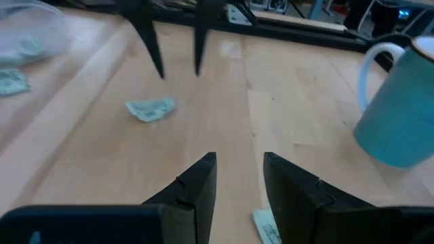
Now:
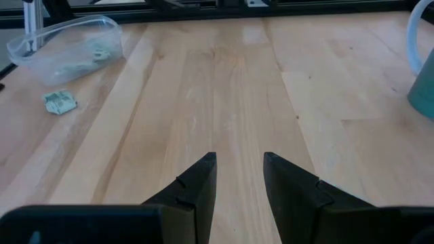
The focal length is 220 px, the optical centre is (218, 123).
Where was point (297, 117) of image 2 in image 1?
[253, 135]
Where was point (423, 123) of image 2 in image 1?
[362, 156]
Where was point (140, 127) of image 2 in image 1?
[94, 123]
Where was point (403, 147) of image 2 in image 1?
[342, 176]
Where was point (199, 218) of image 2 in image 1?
on the gripper
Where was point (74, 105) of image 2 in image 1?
[24, 88]
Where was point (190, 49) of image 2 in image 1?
[164, 52]
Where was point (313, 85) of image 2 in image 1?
[275, 107]
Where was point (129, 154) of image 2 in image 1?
[77, 149]
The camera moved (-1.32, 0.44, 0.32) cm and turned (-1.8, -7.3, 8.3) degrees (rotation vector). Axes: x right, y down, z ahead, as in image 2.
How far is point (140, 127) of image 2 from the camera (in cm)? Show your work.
Match in image 1: (94, 123)
Lens distortion: small
Without the rotation = (94, 123) rotated by (1.8, 7.3, -8.3) degrees = (129, 131)
Disparity in x = 129 − 140 = -11 px
Pixels from centre = 129 − 218 = -89 px
Depth = (focal length × move right − pixels from centre × move ahead) ÷ disparity = (220 × (-1.32) − (-89) × 0.32) ÷ (-11) = (-290.4 − (-28.48)) ÷ (-11) = -261.92 ÷ (-11) = 23.8 cm
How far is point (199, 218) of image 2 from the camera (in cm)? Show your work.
Match in image 1: it moves with the camera, so can't triangulate
Depth ≈ 6.1 cm
